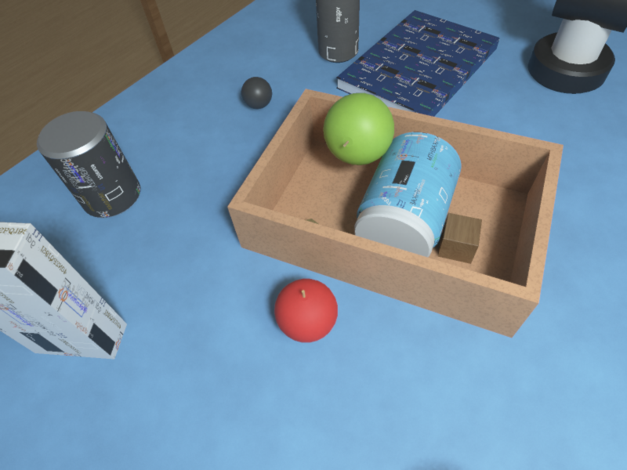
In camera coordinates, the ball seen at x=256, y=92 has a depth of 624mm.
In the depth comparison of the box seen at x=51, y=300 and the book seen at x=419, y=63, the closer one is the box.
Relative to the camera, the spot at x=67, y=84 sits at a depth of 2221mm.
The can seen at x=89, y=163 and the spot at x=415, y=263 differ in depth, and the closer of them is the spot at x=415, y=263.
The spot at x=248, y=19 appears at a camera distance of 802mm.
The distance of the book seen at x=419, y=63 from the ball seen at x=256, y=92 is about 247mm.
